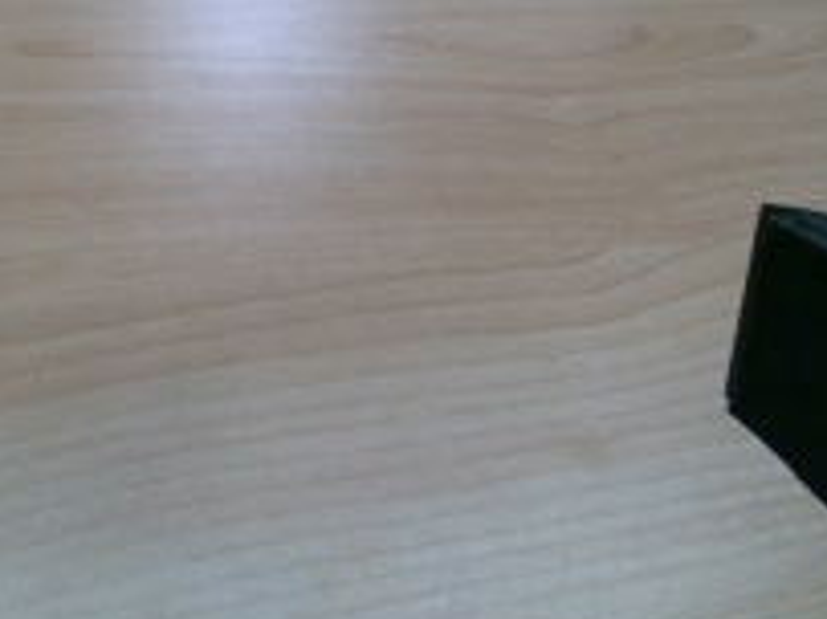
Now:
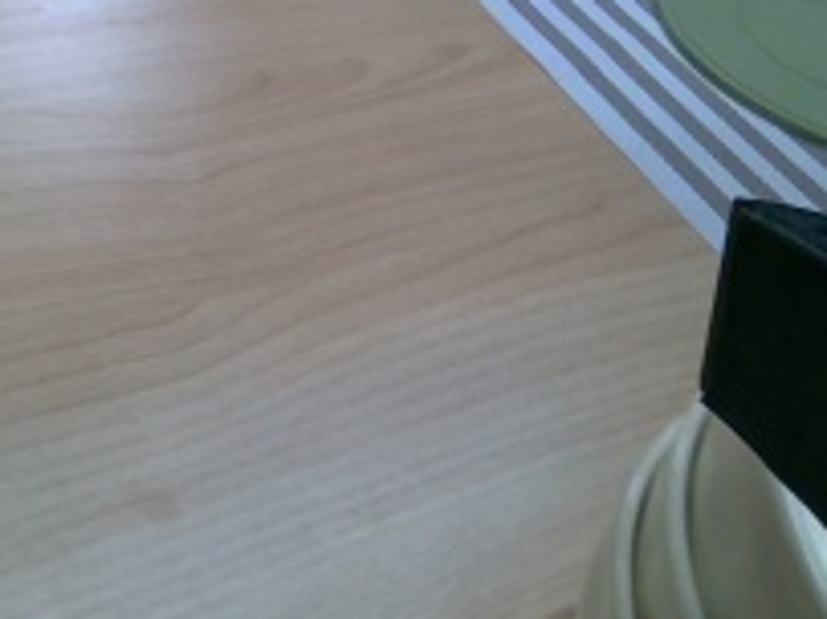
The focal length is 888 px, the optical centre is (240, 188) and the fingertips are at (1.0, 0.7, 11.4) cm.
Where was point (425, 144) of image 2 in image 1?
out of view
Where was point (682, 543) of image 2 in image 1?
out of view
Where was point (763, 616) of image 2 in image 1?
out of view
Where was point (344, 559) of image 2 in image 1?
[812, 549]
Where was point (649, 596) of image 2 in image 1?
out of view
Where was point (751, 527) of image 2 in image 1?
out of view
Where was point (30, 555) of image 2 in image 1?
[455, 479]
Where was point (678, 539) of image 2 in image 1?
out of view
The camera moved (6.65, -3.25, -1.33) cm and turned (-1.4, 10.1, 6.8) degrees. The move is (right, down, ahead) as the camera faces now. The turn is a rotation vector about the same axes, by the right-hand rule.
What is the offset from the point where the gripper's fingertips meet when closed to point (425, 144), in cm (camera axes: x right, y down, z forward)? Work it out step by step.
In image 1: out of view, so can't triangulate
Depth ≈ 32.6 cm
Right of the camera = (x - centre x) × depth / focal length = (425 - 240) × 32.6 / 888 = 6.8 cm
Down from the camera = (y - centre y) × depth / focal length = (144 - 188) × 32.6 / 888 = -1.6 cm
Offset = (right, down, depth) - fingertips = (6.8, -1.6, 32.6) - (1.0, 0.7, 11.4) = (5.8, -2.3, 21.2) cm
Between the fingers? no
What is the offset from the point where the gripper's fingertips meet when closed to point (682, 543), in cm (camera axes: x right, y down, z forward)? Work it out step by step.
In image 1: out of view, so can't triangulate
Depth ≈ 14.6 cm
Right of the camera = (x - centre x) × depth / focal length = (682 - 240) × 14.6 / 888 = 7.3 cm
Down from the camera = (y - centre y) × depth / focal length = (543 - 188) × 14.6 / 888 = 5.8 cm
Offset = (right, down, depth) - fingertips = (7.3, 5.8, 14.6) - (1.0, 0.7, 11.4) = (6.3, 5.1, 3.2) cm
Between the fingers? no
